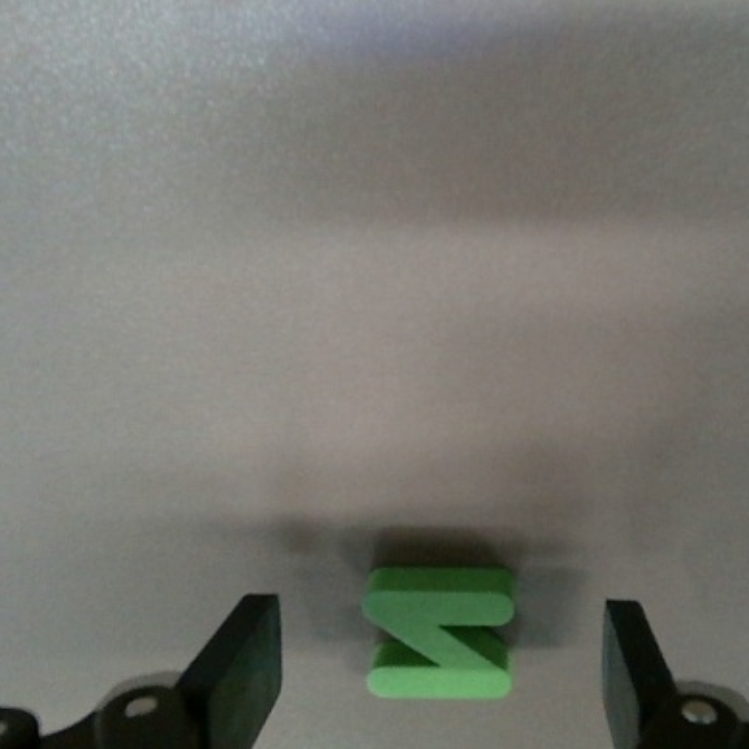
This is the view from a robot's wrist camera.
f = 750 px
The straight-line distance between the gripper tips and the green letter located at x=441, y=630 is 8 millimeters.
